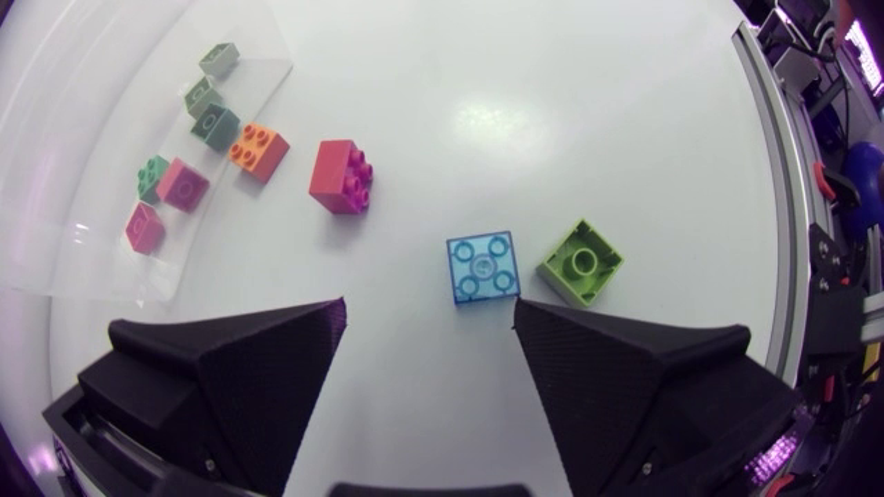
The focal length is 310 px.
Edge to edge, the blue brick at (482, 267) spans 1.2in.
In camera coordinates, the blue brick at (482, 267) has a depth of 5.7in.
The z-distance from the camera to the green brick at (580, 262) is 5.6in.
